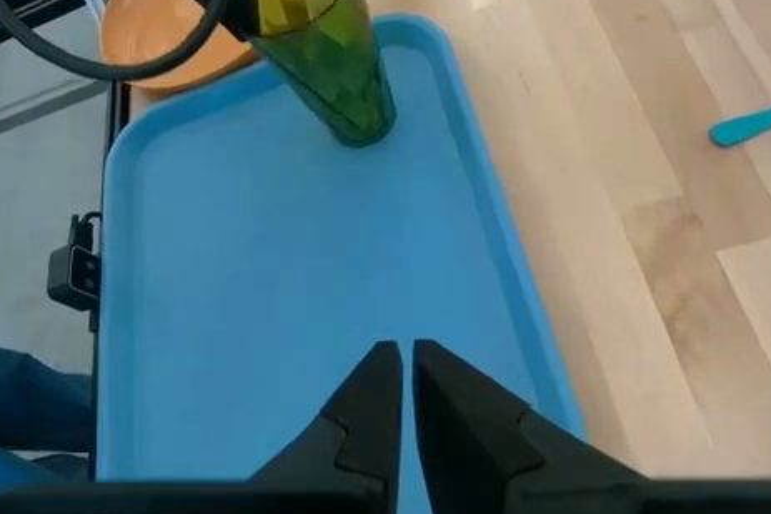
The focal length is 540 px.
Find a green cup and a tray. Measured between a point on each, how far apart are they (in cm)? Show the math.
Green cup: at (317, 42), depth: about 37.0 cm
Tray: at (302, 248), depth: about 46.3 cm
Offset across the image: about 13.8 cm
Depth offset = 46.3 - 37.0 = 9.3 cm
Total distance = sqrt(offset across the image^2 + depth offset^2) = sqrt(13.8^2 + 9.3^2) = 16.6 cm
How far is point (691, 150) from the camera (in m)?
0.39
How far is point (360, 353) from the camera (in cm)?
41.0
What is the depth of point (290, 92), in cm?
53.5
